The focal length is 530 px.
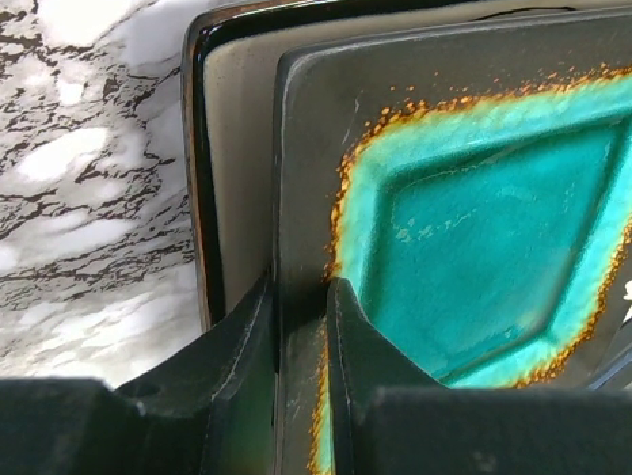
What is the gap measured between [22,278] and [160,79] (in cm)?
6.1

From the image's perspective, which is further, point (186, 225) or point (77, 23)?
point (186, 225)

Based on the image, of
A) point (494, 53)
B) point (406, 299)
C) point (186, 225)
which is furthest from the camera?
point (406, 299)

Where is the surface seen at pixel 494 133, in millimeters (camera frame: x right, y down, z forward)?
(49, -29, 145)

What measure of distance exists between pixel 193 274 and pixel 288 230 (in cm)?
4.9

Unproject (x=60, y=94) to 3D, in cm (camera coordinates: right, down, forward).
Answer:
(-5.5, -3.1, 11.3)

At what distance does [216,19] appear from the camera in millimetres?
99

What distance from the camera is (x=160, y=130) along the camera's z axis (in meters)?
0.129

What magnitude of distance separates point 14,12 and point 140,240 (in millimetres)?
62

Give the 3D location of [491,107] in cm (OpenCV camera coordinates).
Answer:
(4.6, -3.4, 13.7)

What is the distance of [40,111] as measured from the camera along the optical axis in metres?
0.113

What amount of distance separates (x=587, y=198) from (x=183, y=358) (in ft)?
0.540

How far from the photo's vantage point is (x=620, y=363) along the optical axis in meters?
0.453

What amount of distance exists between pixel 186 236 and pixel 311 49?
69mm

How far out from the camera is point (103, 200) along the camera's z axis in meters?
0.132

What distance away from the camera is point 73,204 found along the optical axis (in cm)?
12.8

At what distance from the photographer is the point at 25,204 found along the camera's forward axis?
0.122m

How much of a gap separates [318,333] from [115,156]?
0.071 meters

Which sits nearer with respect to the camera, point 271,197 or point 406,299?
point 271,197

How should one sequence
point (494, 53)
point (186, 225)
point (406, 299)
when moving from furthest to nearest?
1. point (406, 299)
2. point (186, 225)
3. point (494, 53)

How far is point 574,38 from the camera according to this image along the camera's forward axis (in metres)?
0.134

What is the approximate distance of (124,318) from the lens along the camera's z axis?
15.5 centimetres
